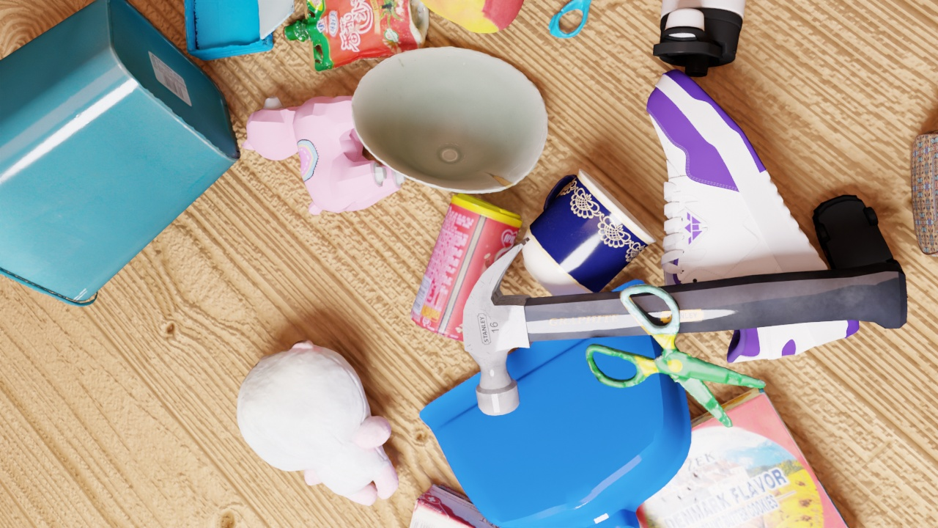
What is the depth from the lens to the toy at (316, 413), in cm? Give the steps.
Edge pixels: (310, 341), (310, 485)
Real size across the line of sight ~ 13.7 cm
Apparent size = 485 - 341 = 144 px
Focal length ~ 670 px
Depth = focal length * real size / apparent size = 670 * 13.7 / 144 = 63.7 cm
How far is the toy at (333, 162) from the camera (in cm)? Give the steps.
Edge pixels: (247, 121), (404, 180)
Real size across the line of sight ~ 16.2 cm
Apparent size = sqrt((404 - 247)**2 + (180 - 121)**2) = 168 px
Depth = focal length * real size / apparent size = 670 * 16.2 / 168 = 64.6 cm
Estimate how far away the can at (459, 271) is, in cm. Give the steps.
Edge pixels: (489, 203), (438, 334)
Real size across the line of sight ~ 12.6 cm
Apparent size = sqrt((489 - 438)**2 + (334 - 203)**2) = 141 px
Depth = focal length * real size / apparent size = 670 * 12.6 / 141 = 59.9 cm
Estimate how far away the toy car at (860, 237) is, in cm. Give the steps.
Edge pixels: (833, 198), (863, 267)
Real size across the line of sight ~ 6.0 cm
Apparent size = sqrt((863 - 833)**2 + (267 - 198)**2) = 75 px
Depth = focal length * real size / apparent size = 670 * 6.0 / 75 = 53.6 cm
